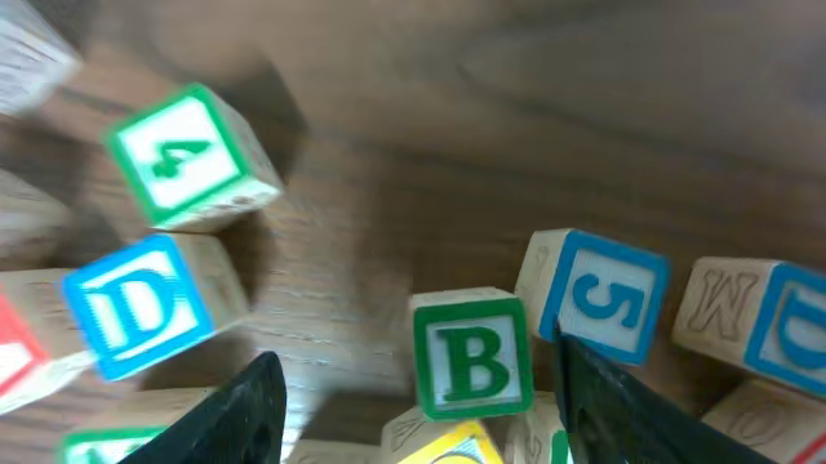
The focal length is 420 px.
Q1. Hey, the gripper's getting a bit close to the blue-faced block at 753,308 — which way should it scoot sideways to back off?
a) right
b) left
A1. b) left

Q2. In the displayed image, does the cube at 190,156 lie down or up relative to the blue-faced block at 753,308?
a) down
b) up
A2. b) up

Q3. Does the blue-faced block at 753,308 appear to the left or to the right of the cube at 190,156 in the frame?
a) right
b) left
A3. a) right

